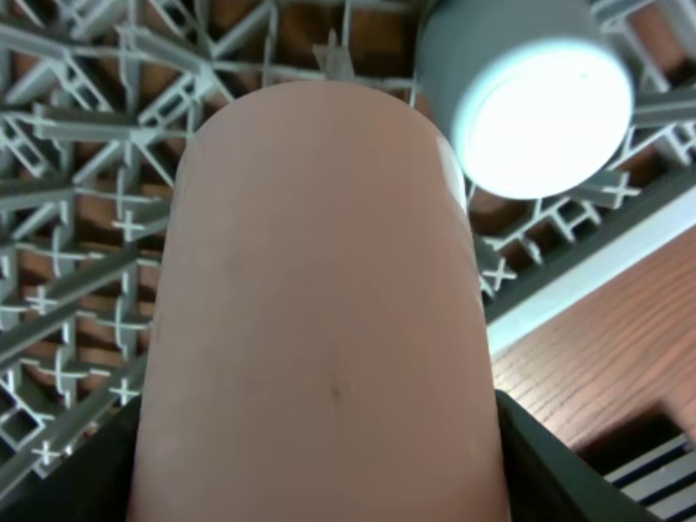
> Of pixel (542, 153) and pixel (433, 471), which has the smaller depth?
pixel (433, 471)
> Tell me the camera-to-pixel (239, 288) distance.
7.2 cm
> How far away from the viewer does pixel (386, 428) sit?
6.4 cm
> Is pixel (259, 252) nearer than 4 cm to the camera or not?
no
